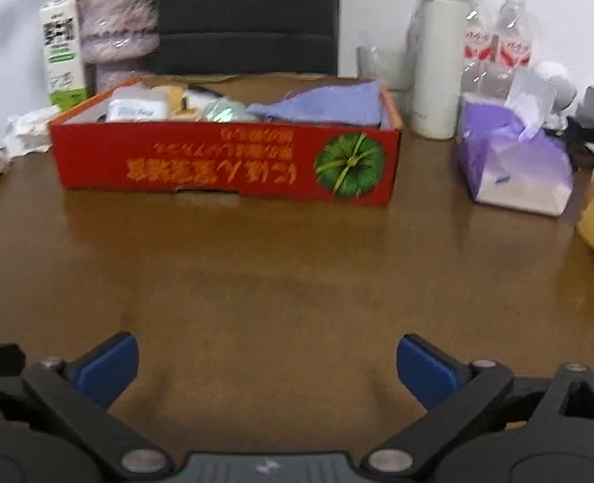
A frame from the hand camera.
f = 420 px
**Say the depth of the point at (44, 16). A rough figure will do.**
It's 51 centimeters away.

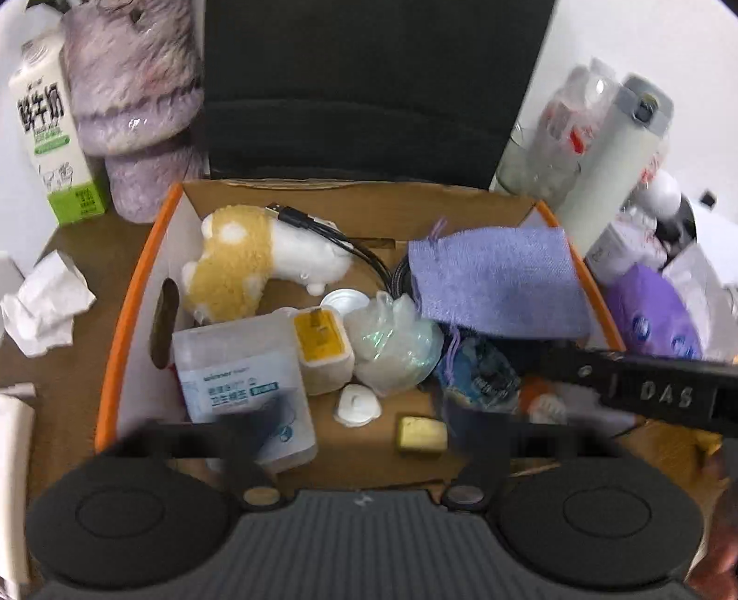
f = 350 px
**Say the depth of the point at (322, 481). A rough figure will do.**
It's 19 centimeters away.

